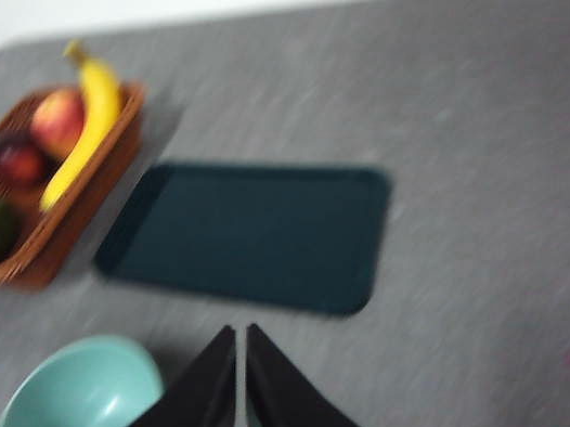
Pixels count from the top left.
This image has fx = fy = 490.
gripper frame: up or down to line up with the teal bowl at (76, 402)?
down

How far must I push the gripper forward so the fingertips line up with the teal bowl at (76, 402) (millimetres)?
198 millimetres

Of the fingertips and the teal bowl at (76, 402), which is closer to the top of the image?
the fingertips

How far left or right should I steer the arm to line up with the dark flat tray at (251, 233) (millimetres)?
12 millimetres to the right

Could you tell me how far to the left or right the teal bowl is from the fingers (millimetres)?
125 millimetres to the left

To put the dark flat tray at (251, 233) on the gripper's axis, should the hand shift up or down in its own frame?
down

